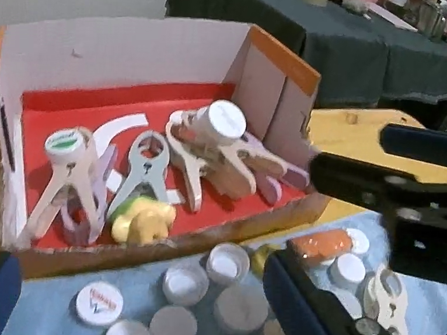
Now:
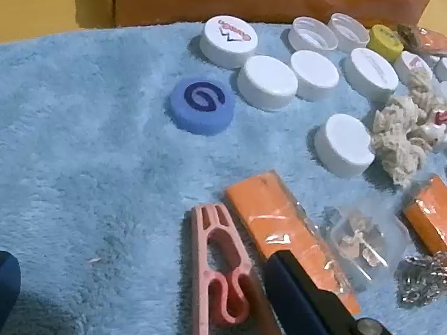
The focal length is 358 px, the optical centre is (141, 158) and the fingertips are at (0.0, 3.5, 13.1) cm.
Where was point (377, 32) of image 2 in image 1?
[260, 255]
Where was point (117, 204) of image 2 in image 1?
out of view
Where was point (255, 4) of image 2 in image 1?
[131, 257]
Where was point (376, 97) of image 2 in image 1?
out of view
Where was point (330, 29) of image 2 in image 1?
[205, 270]
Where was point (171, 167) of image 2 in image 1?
out of view
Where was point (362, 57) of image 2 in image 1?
[231, 300]
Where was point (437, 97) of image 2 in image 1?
out of view
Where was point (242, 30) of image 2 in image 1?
[109, 297]
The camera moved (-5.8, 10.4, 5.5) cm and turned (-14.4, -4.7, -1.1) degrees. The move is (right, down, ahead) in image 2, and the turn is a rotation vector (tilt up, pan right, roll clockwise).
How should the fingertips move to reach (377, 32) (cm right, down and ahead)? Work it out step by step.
Match in image 1: (260, 255)
Lens distortion: too large to triangulate
Depth ≈ 20.8 cm
Right of the camera ≈ 17.2 cm
Down from the camera ≈ -9.2 cm
Offset = (right, down, depth) − fingertips = (17.2, -9.2, 20.8) − (0.0, 3.5, 13.1) = (17.2, -12.7, 7.7) cm
Between the fingers? no
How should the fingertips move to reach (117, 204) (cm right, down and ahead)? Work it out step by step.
Match in image 1: out of view, so can't triangulate
Depth ≈ 14.0 cm
Right of the camera = (x − centre x) × depth ÷ focal length = (117 − 141) × 14.0 ÷ 358 = -0.9 cm
Down from the camera = (y − centre y) × depth ÷ focal length = (204 − 158) × 14.0 ÷ 358 = 1.8 cm
Offset = (right, down, depth) − fingertips = (-0.9, 1.8, 14.0) − (0.0, 3.5, 13.1) = (-0.9, -1.7, 0.9) cm
Between the fingers? maybe
